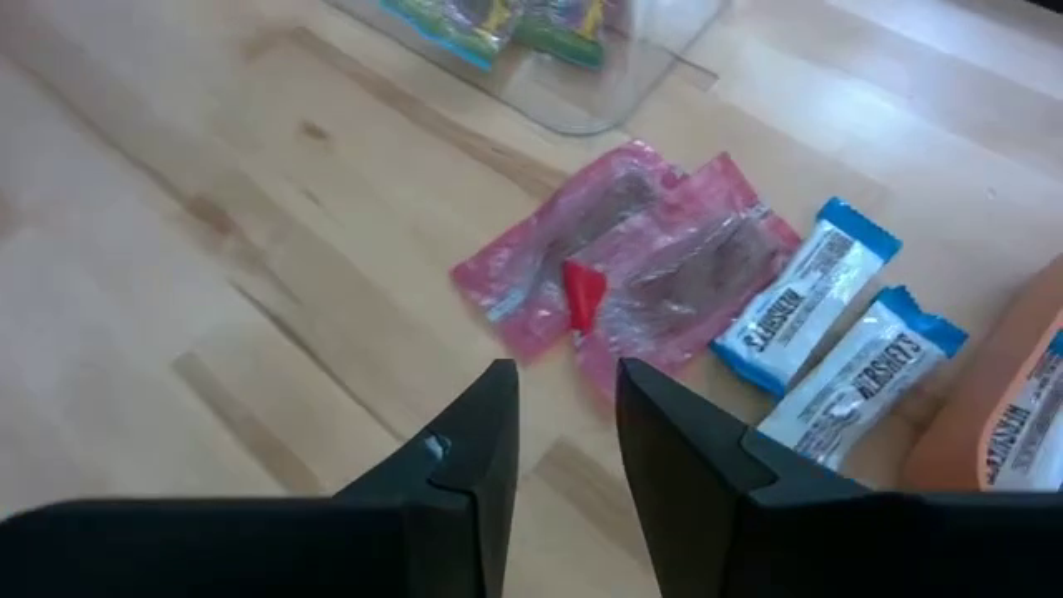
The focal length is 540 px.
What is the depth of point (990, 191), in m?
0.235
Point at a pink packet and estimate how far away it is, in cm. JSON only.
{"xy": [507, 279], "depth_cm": 23.9}
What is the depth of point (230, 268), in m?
0.256
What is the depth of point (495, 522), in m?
0.070
